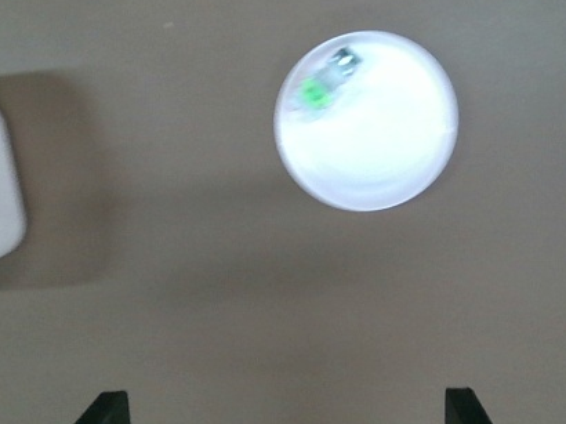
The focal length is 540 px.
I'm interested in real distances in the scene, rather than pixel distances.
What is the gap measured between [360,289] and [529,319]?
18.7 cm

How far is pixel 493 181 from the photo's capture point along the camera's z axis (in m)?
0.547

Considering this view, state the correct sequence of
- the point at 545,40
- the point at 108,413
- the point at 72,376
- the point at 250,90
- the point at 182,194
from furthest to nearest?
1. the point at 72,376
2. the point at 182,194
3. the point at 250,90
4. the point at 545,40
5. the point at 108,413

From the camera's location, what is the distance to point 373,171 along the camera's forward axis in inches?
22.47

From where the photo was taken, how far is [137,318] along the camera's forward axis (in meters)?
0.670

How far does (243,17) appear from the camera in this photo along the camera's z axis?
568mm

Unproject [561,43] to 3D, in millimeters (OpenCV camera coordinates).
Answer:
(276, -167, 506)

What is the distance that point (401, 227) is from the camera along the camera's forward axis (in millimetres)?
578

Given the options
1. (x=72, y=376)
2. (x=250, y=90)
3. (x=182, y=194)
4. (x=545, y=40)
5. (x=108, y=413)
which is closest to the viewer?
(x=108, y=413)

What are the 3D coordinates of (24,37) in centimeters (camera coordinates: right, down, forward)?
(-29.4, -19.9, 62.6)

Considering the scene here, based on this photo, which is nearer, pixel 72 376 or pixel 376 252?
pixel 376 252

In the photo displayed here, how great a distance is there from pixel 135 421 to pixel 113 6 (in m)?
0.507

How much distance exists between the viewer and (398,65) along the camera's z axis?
21.24 inches

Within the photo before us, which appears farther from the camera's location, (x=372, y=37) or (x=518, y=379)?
(x=518, y=379)

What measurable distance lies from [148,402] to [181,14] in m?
0.471

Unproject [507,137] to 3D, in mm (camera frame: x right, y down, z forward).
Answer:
(232, -77, 535)

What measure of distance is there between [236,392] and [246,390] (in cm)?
1.3

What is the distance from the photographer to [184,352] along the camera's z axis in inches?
26.21

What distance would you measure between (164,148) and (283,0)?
0.687 feet

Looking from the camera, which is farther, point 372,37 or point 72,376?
point 72,376

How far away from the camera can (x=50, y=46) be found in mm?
622

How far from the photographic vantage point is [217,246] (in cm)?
62.8

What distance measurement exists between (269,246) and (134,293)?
182mm
